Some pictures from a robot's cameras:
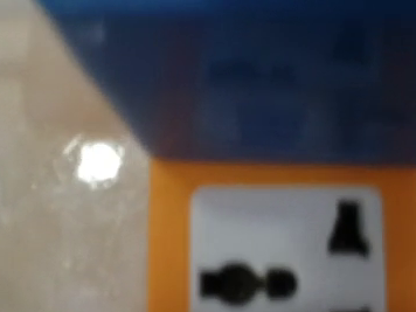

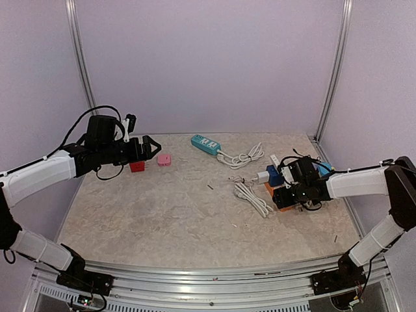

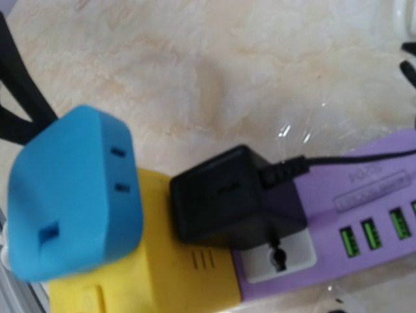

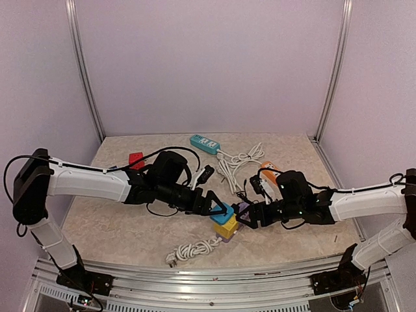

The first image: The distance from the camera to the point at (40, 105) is 14.0 centimetres.
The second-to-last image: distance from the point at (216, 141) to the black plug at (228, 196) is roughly 10.9 centimetres
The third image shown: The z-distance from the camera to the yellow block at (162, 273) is 10.4 centimetres.
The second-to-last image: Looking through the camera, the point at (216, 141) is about 21.4 centimetres away.
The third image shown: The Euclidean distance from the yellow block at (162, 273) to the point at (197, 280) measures 1.9 centimetres.
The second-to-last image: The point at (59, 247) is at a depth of 10.2 centimetres.
